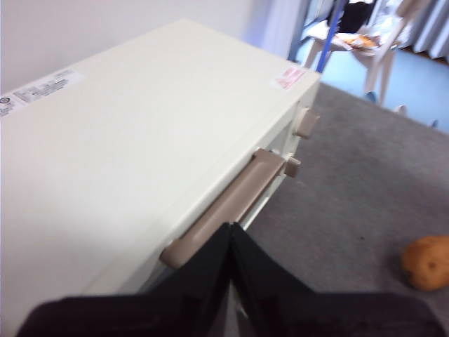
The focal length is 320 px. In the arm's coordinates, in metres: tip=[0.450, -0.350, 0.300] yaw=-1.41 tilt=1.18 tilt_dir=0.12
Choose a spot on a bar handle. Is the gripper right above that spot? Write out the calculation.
Bar handle: pixel (231, 206)
Spot straight below the gripper: (222, 318)
Gap right in the image ~ 0.007 m
Gap up in the image ~ 0.084 m
Image right, in the arm's axes = (cos(yaw), sin(yaw)) = (cos(-1.41), sin(-1.41)) = (0.160, -0.987)
Image up, in the arm's axes = (-sin(yaw), cos(yaw)) = (0.987, 0.160)
Move = gap right * image right + gap up * image up = 0.007 * (0.160, -0.987) + 0.084 * (0.987, 0.160) = (0.084, 0.007) m
Target = tip + move = (0.450, -0.350) + (0.084, 0.007) = (0.534, -0.343) m
Length of the move = sqrt(0.084**2 + 0.007**2) = 0.084 m
Lined up (within 0.02 m)? 0.084 >= 0.02, so no
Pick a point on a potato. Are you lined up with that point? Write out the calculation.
Potato: pixel (426, 255)
Spot straight below the gripper: (222, 318)
Gap right in the image ~ 0.256 m
Gap up in the image ~ 0.142 m
Image right, in the arm's axes = (cos(yaw), sin(yaw)) = (cos(-1.41), sin(-1.41)) = (0.160, -0.987)
Image up, in the arm's axes = (-sin(yaw), cos(yaw)) = (0.987, 0.160)
Move = gap right * image right + gap up * image up = 0.256 * (0.160, -0.987) + 0.142 * (0.987, 0.160) = (0.181, -0.230) m
Target = tip + move = (0.450, -0.350) + (0.181, -0.230) = (0.631, -0.580) m
Length of the move = sqrt(0.181**2 + (-0.230)**2) = 0.293 m
Lined up (within 0.02 m)? 0.293 >= 0.02, so no
